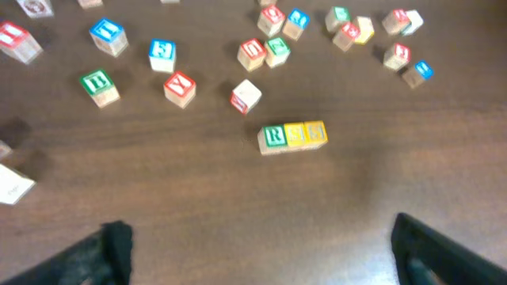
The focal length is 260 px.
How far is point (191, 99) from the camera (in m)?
0.368
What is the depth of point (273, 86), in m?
0.409
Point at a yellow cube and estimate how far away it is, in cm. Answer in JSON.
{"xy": [314, 127], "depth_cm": 36.5}
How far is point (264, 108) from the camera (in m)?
0.392
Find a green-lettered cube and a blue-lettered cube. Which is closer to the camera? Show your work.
Green-lettered cube: pixel (277, 47), depth: about 39.8 cm
Blue-lettered cube: pixel (162, 48), depth: about 35.2 cm
Compare the depths: 35.2 < 39.8
Closer: blue-lettered cube
